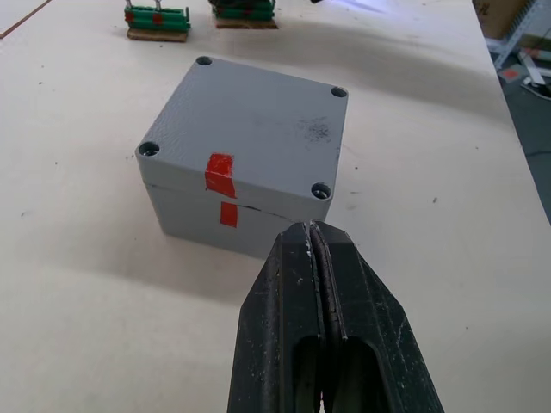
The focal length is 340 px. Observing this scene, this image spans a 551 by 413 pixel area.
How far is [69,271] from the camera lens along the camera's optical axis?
153mm

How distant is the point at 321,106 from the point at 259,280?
0.333 ft

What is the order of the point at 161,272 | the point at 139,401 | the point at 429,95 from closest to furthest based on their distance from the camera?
the point at 139,401, the point at 161,272, the point at 429,95

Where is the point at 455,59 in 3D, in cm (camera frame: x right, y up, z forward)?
(16.3, 13.2, 30.5)

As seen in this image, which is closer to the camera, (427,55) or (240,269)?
(240,269)

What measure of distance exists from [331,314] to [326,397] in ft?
0.058

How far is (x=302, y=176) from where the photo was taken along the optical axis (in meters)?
0.125

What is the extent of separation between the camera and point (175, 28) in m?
0.259

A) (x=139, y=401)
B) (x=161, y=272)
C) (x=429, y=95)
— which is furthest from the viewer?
(x=429, y=95)

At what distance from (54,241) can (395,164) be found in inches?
7.68

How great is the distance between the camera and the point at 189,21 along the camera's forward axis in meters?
0.281

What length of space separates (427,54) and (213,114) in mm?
251

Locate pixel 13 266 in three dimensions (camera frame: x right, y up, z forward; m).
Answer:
(-0.119, -0.028, 0.152)

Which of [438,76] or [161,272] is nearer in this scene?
[161,272]

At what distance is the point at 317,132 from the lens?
0.140 metres

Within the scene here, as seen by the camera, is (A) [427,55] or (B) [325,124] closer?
(B) [325,124]

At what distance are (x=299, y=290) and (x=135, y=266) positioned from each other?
0.384ft

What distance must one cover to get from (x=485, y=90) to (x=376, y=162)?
147 mm

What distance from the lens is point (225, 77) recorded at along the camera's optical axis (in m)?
0.155

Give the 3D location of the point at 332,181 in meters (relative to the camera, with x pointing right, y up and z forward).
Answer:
(0.021, 0.009, 0.126)

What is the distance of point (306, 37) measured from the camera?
28.9 cm

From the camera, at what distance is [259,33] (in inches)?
11.10

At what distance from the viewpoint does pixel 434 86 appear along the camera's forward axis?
0.274 meters
